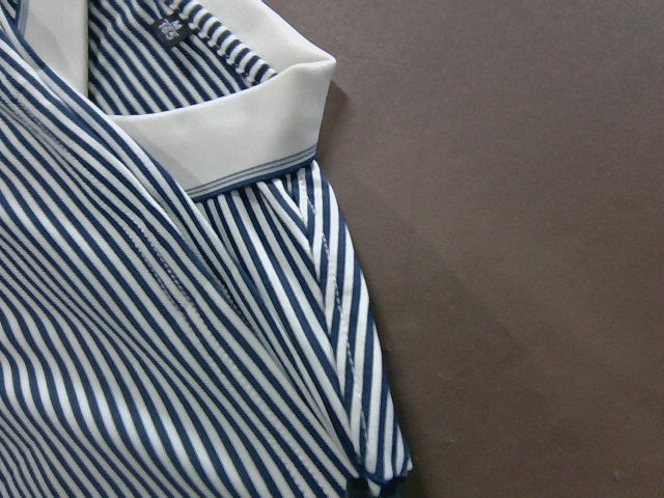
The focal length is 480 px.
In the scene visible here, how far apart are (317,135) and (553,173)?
0.311ft

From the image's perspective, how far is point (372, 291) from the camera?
0.19 meters

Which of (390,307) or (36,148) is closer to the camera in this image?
(390,307)

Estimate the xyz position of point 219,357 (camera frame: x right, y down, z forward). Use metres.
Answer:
(-0.044, 0.042, 0.183)

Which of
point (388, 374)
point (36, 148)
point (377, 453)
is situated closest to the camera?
point (377, 453)

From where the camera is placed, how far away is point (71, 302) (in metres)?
0.20

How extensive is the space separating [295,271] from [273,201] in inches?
1.19

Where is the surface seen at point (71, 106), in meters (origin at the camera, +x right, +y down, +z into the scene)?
(-0.114, -0.061, 0.208)

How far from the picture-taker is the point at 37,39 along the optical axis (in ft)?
0.76

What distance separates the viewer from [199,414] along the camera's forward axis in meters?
0.18

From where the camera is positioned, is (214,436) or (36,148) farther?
(36,148)

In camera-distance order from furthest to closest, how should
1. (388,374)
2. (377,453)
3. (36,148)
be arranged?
(36,148), (388,374), (377,453)

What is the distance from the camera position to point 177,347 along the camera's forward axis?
186 mm

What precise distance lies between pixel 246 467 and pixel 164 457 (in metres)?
0.03

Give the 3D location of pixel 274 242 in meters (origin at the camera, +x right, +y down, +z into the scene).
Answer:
(-0.024, -0.002, 0.193)

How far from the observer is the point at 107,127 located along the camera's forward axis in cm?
20.2

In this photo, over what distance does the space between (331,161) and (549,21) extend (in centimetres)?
10.4

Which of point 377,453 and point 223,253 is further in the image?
point 223,253

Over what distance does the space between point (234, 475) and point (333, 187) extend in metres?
0.12

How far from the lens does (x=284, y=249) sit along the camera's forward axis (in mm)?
191

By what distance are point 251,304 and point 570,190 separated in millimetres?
130

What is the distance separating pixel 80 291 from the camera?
0.20 m

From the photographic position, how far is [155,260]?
0.19 meters
